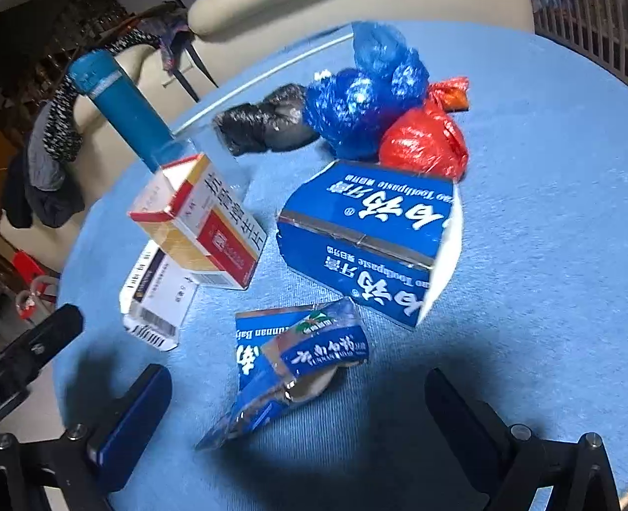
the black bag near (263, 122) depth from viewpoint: 27.6 centimetres.
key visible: N.
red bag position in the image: (424, 139)
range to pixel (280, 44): 61.8 centimetres.
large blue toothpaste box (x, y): (365, 235)
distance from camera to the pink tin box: Not in this picture.
